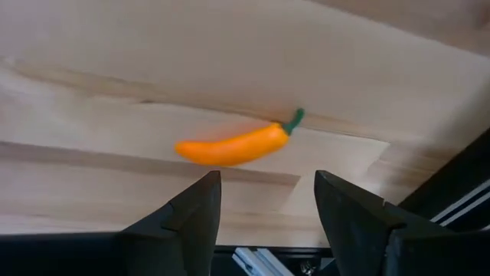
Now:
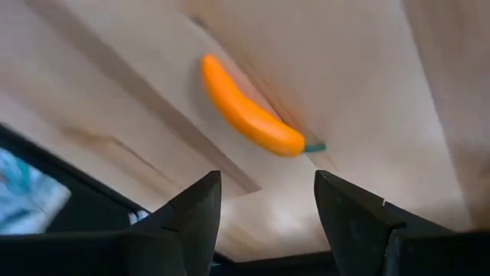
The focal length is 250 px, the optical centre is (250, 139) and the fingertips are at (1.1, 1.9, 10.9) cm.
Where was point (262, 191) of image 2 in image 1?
[301, 178]
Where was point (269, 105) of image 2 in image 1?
[242, 115]
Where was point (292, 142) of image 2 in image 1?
[280, 136]
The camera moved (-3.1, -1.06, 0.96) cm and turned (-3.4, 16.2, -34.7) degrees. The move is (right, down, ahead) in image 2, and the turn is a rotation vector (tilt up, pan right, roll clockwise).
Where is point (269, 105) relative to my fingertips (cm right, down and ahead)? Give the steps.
Match in image 1: (242, 115)
Lens distortion: small
Without the rotation = (242, 115) rotated by (3.4, -16.2, 34.7) degrees = (194, 78)
Parallax in x = 194 - 269 = -75 px
Pixels from centre = 194 - 250 = -56 px
Depth = (focal length * move right - pixels from centre * move ahead) / parallax = (250 * (-3.1) - (-56) * 0.96) / (-75) = (-775 - (-53.76)) / (-75) = -721.24 / (-75) = 9.6 cm
Right of the camera = (x - centre x) * depth / focal length = (269 - 250) * 9.6 / 250 = 0.7 cm
Down from the camera = (y - centre y) * depth / focal length = (105 - 139) * 9.6 / 250 = -1.3 cm
From the fingertips = (right, down, depth) - fingertips = (0.7, -1.3, 9.6) - (1.1, 1.9, 10.9) = (-0.4, -3.2, -1.3) cm
Would closing now pinch that exact spot? no
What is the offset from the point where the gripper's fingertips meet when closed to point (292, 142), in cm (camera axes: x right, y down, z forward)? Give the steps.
Match in image 1: (280, 136)
Lens distortion: small
Without the rotation = (280, 136) rotated by (3.4, -16.2, 34.7) degrees = (214, 119)
Parallax in x = 214 - 292 = -78 px
Pixels from centre = 214 - 250 = -36 px
Depth = (focal length * move right - pixels from centre * move ahead) / parallax = (250 * (-3.1) - (-36) * 0.96) / (-78) = (-775 - (-34.56)) / (-78) = -740.44 / (-78) = 9.5 cm
Right of the camera = (x - centre x) * depth / focal length = (292 - 250) * 9.5 / 250 = 1.6 cm
Down from the camera = (y - centre y) * depth / focal length = (142 - 139) * 9.5 / 250 = 0.1 cm
From the fingertips = (right, down, depth) - fingertips = (1.6, 0.1, 9.5) - (1.1, 1.9, 10.9) = (0.5, -1.8, -1.4) cm
Would closing now pinch that exact spot? no
